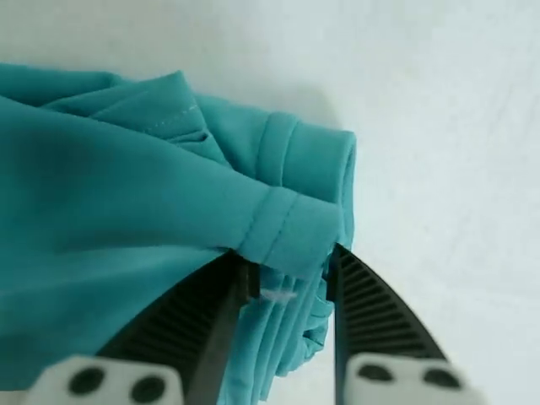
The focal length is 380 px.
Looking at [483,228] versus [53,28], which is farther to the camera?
[483,228]

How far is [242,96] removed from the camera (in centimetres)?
12.6

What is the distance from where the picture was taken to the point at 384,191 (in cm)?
14.0

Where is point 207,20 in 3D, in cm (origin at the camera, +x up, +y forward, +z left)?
(5.5, 11.5, 2.1)

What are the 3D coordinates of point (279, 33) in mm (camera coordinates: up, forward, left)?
(52, 116, 0)

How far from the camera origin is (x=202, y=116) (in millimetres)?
121

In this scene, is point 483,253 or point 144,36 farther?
point 483,253

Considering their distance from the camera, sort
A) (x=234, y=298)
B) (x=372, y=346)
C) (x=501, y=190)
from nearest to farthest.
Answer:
1. (x=372, y=346)
2. (x=234, y=298)
3. (x=501, y=190)

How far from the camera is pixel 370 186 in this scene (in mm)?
139

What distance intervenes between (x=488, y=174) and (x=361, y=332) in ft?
0.27

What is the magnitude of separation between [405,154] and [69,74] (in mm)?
115

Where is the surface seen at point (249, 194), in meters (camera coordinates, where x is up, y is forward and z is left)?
(0.003, 0.119, 0.009)

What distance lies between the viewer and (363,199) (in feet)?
0.47

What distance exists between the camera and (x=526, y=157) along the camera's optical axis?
13.2 centimetres

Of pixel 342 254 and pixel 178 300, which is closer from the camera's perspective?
pixel 178 300

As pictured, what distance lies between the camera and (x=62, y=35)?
0.12 metres

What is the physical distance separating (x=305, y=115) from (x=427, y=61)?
4.1cm

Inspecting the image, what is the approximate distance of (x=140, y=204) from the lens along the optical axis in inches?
4.70

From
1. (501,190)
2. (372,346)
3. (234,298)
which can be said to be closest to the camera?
(372,346)

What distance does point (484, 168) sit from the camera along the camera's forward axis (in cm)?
13.4

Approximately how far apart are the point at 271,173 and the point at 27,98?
0.08 meters

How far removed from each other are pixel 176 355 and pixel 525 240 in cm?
13.6

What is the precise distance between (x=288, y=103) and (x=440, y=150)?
5.5cm
